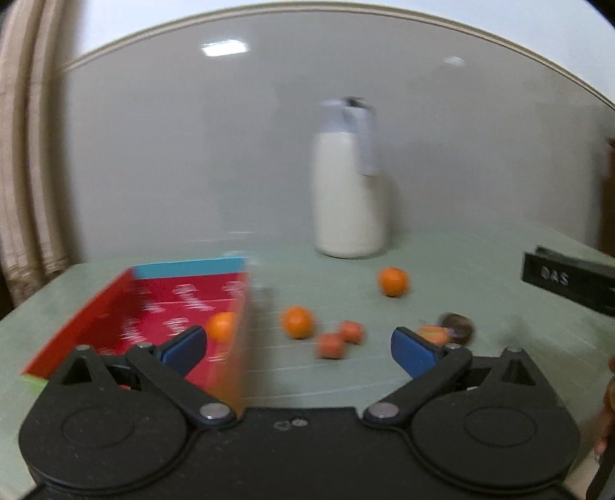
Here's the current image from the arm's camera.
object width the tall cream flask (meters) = 0.115
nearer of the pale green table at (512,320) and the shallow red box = pale green table
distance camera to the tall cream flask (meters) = 0.440
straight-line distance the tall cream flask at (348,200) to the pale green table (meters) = 0.296
